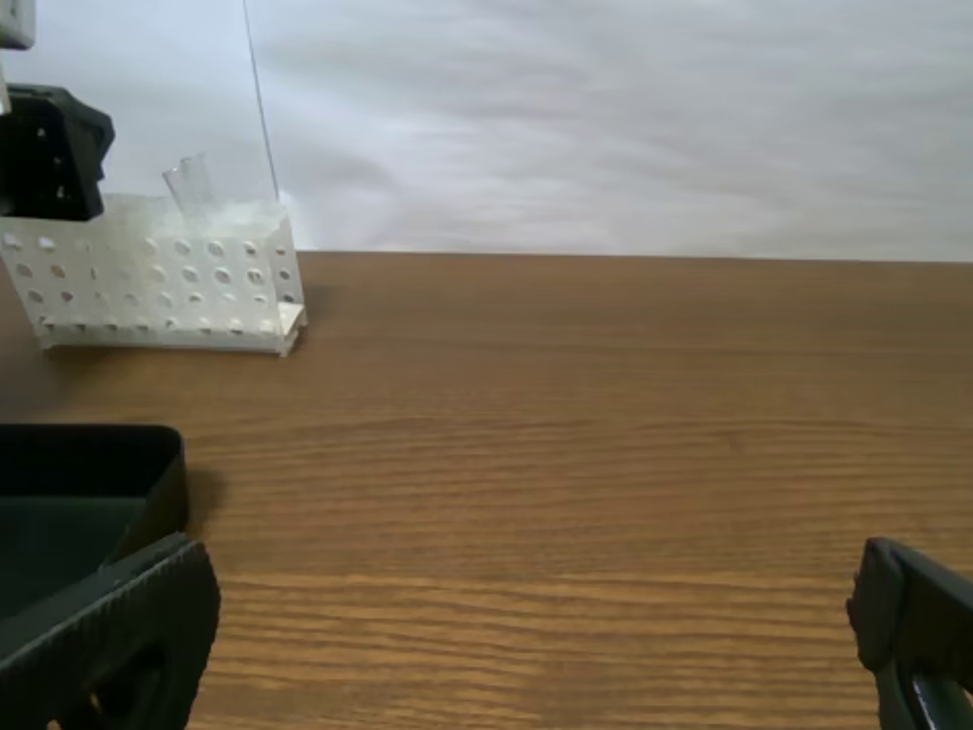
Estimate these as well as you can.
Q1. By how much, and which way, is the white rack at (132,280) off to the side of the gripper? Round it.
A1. That's 11in to the left.

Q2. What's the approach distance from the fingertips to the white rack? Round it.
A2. I'd say 13in.

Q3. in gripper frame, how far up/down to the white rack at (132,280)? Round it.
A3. The gripper should go 3in down.

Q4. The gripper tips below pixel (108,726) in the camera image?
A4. No.

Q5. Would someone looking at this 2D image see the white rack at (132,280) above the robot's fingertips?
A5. Yes.

